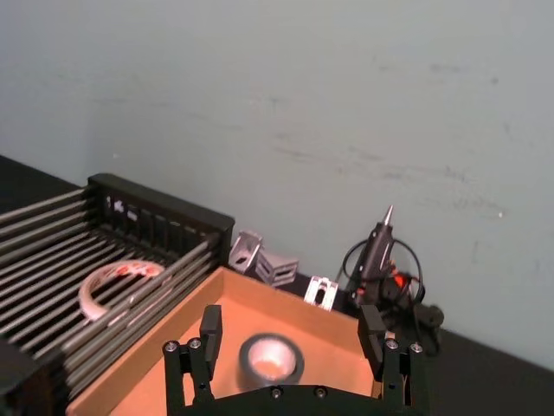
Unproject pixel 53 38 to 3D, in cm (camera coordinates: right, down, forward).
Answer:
(-36.0, -27.8, 53.8)

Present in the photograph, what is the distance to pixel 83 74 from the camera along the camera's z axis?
53.6 centimetres

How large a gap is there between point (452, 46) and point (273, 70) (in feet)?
0.633

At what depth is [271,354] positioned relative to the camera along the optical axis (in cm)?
32.3

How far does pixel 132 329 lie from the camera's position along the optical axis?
0.931 ft

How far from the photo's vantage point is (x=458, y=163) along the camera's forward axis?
1.181 ft

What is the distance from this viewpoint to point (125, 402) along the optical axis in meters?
0.273

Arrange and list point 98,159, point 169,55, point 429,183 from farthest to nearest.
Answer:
point 98,159, point 169,55, point 429,183

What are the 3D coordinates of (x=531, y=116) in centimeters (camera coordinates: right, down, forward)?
(24.0, -9.2, 32.1)

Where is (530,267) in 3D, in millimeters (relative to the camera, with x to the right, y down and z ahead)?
(271, 59, 364)

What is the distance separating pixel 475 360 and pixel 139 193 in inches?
17.19

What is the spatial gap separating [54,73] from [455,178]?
62.6cm

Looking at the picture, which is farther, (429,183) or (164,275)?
(429,183)

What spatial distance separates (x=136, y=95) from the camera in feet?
1.664

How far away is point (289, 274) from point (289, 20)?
11.98 inches

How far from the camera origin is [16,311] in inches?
12.72

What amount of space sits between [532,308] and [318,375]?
10.07 inches

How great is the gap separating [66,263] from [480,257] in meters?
0.479

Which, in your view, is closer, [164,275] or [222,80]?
[164,275]

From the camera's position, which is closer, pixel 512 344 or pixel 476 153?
pixel 476 153

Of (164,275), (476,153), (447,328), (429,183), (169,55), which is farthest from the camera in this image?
(169,55)

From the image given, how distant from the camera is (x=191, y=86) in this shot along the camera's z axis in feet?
1.519

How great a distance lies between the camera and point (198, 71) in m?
0.452
